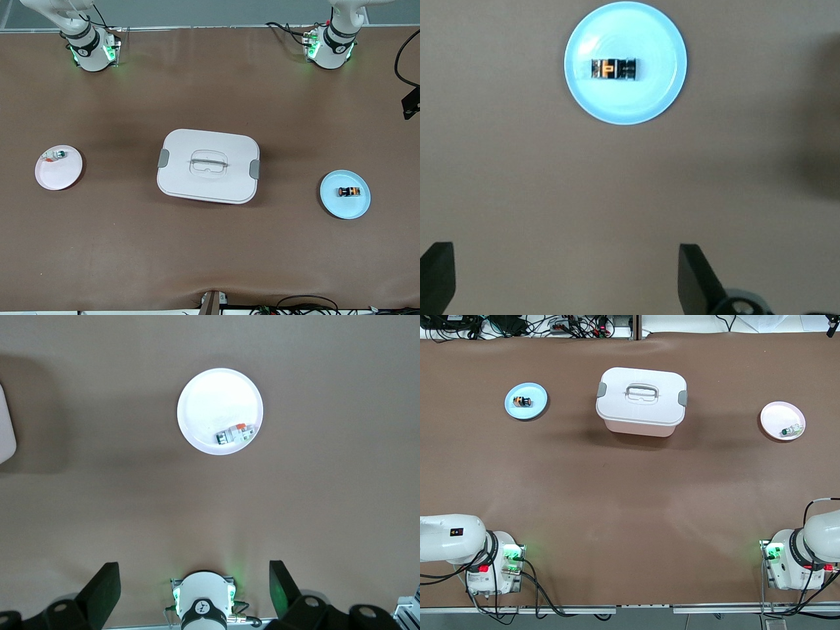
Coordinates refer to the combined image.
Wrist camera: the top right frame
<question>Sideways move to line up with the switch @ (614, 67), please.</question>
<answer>Right by 4.5 centimeters</answer>
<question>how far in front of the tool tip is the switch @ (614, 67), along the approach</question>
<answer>Approx. 40.9 centimeters</answer>
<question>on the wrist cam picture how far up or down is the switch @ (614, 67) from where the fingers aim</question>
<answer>Up by 10.6 centimeters</answer>
